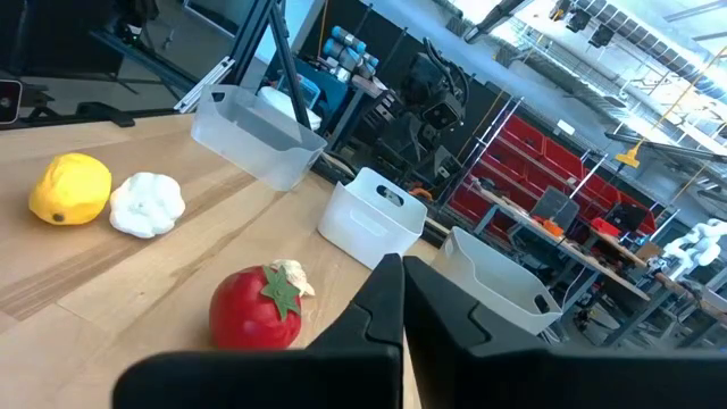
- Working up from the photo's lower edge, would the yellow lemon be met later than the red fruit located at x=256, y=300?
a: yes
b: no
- a
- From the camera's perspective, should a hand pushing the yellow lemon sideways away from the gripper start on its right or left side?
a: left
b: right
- b
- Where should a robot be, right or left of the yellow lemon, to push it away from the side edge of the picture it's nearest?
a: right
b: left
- b
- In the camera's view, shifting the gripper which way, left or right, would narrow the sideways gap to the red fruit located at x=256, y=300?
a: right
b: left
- b
